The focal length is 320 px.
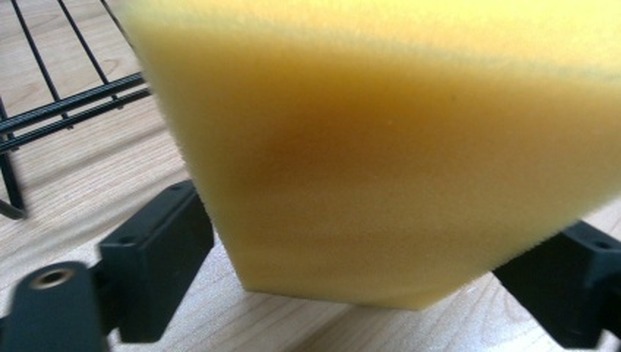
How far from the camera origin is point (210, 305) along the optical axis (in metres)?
0.12

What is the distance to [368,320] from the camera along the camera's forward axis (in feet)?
0.39

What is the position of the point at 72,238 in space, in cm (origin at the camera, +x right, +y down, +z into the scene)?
(-9.7, 2.5, 12.8)

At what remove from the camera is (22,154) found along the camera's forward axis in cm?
14.7

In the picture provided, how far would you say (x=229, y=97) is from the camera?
34 millimetres

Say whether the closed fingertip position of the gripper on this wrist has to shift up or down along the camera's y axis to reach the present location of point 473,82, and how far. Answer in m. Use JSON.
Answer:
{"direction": "up", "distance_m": 0.016}

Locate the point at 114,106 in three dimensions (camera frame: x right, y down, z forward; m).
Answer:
(-0.074, -0.027, 0.120)

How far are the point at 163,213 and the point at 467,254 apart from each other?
0.218ft

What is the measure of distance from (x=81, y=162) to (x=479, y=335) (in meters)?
0.19

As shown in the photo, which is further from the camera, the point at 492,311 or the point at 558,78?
the point at 492,311

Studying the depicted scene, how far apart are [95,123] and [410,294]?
16.5 centimetres

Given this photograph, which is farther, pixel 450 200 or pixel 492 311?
pixel 492 311

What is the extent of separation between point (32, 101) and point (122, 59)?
50 millimetres

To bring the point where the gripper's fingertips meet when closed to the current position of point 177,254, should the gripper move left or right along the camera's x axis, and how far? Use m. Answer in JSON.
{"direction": "left", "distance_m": 0.041}

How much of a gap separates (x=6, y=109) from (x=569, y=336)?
0.786 feet

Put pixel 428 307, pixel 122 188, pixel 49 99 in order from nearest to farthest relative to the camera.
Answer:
pixel 428 307, pixel 122 188, pixel 49 99

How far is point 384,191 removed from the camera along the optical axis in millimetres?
47

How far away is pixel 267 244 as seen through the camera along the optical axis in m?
0.07

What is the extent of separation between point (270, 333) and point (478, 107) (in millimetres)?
109

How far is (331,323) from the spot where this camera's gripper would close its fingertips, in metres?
0.05

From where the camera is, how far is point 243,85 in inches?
1.28

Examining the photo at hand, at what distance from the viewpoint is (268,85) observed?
1.27 inches

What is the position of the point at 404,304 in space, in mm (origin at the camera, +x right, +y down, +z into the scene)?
(34, 47, 116)

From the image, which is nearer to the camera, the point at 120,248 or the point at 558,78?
the point at 558,78

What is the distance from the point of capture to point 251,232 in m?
0.06

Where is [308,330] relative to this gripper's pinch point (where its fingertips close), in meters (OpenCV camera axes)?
(-0.010, 0.049, 0.003)

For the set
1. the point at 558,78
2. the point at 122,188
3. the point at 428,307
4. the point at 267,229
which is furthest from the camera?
the point at 122,188
